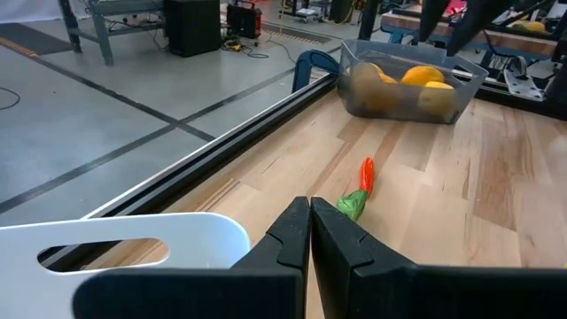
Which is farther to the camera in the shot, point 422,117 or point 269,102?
point 269,102

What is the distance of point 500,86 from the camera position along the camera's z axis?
571mm

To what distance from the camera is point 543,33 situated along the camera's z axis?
1.284m

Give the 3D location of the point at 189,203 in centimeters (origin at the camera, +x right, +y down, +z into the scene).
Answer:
(-8.6, 3.7, 25.6)

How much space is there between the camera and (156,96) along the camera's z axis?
7.970ft

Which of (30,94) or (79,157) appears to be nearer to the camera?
(79,157)

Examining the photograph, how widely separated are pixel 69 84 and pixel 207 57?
4.754 feet

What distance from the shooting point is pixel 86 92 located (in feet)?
7.698

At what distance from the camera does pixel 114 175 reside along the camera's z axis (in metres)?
1.562

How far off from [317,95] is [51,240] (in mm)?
404

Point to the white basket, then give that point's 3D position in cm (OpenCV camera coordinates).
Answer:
(205, 241), at (-3.8, 3.9, 13.9)

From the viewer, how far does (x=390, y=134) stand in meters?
0.398

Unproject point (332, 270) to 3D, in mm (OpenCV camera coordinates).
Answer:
(12, 27, 72)

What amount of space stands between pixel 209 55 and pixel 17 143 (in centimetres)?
220.8

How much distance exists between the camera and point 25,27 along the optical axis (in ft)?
11.991

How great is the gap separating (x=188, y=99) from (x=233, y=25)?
6.939ft

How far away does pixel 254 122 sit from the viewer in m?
0.352

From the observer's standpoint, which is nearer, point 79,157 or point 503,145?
point 503,145
